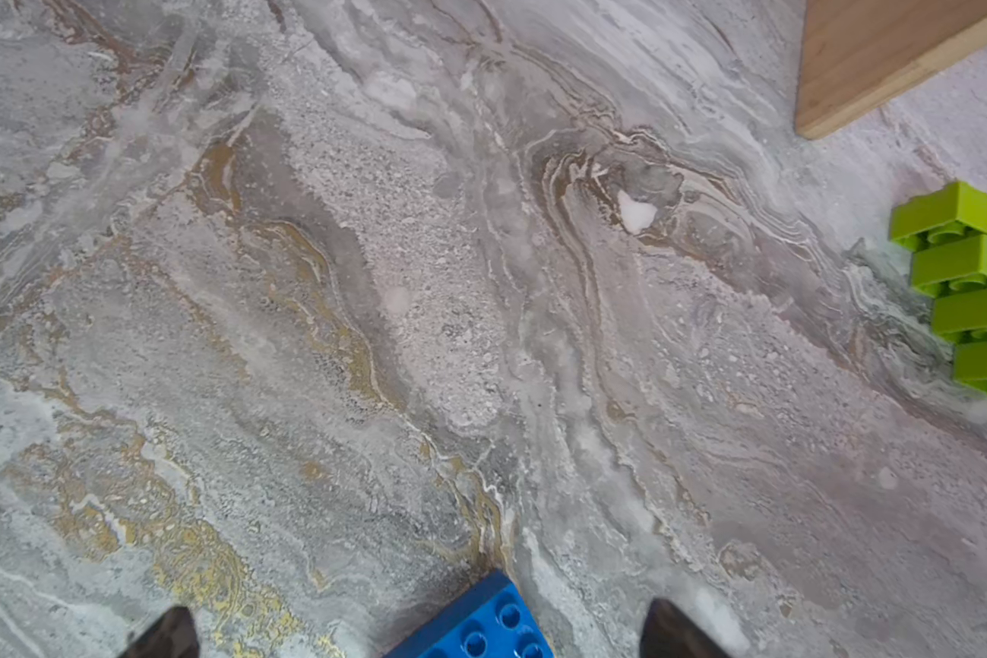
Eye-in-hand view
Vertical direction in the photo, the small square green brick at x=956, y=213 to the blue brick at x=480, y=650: down.
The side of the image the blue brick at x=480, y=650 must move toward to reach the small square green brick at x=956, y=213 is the right.
